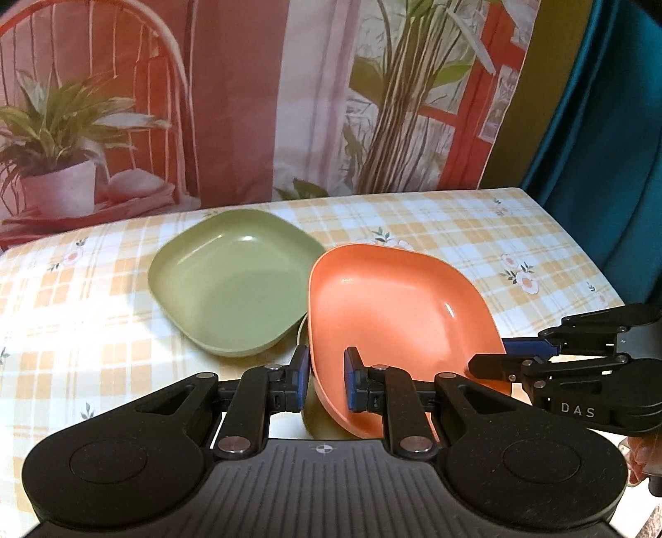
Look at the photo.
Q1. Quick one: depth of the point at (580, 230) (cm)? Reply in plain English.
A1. Seen from the camera, the point at (580, 230) lies at a depth of 41.5cm.

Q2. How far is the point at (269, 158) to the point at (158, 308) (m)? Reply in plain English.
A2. Going straight from the point at (269, 158) to the point at (158, 308) covers 0.244m.

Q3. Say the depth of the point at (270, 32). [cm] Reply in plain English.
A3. The estimated depth of the point at (270, 32) from the camera is 25.1cm.

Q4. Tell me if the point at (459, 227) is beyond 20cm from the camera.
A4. yes

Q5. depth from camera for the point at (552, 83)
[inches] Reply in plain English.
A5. From where the picture was taken, the point at (552, 83) is about 15.4in away.

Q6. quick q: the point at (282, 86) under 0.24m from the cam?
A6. no

